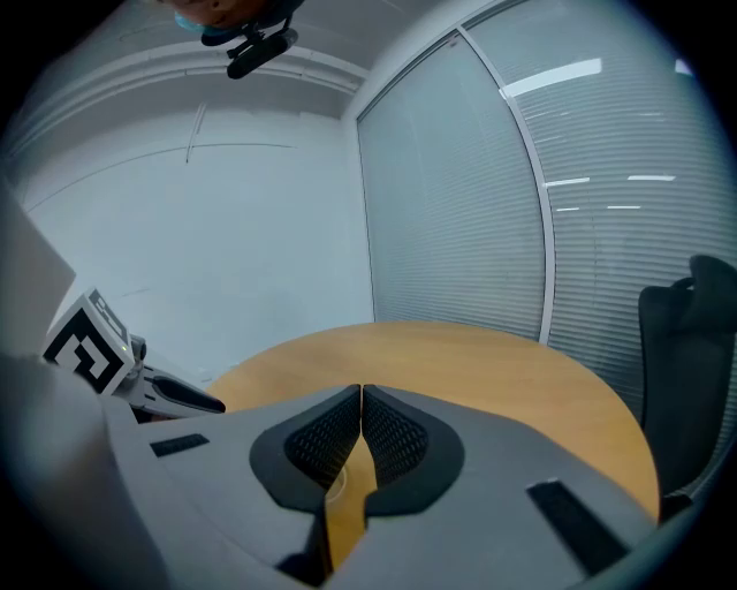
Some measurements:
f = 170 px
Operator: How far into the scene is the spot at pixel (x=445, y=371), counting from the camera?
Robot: Estimated at 371 millimetres.
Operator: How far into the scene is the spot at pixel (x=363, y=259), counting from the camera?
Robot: Estimated at 1209 millimetres.
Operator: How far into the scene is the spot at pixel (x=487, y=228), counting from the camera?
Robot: Estimated at 567 millimetres.
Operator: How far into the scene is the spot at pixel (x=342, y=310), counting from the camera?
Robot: Estimated at 1291 millimetres.
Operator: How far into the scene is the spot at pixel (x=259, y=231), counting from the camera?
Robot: Estimated at 965 millimetres.
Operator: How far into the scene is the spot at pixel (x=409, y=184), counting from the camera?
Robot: Estimated at 813 millimetres.
